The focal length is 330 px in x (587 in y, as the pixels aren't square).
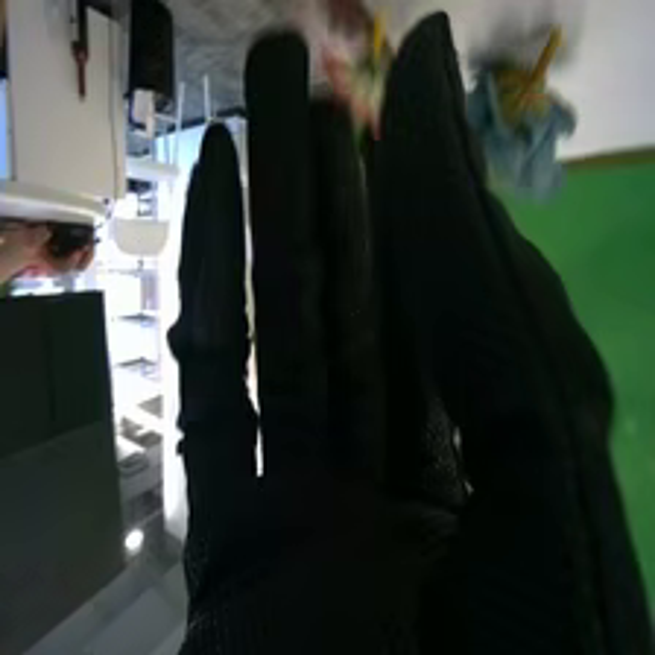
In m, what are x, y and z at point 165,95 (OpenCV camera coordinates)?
(-0.855, -0.670, 1.697)

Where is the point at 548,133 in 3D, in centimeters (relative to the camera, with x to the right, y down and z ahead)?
(8.5, -4.2, 12.9)

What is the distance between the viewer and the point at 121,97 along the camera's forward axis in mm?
1654

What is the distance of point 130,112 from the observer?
168.8 centimetres

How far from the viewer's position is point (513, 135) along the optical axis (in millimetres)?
125

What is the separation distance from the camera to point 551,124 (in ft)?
0.422

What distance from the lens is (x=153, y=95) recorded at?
1.672 metres

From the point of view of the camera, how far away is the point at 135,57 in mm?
1595

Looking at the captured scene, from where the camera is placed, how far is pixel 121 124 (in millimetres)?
1671

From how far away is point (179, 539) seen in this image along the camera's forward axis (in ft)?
11.288

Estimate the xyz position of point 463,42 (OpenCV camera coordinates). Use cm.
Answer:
(5.1, -6.1, 12.6)

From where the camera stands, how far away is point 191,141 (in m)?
2.780
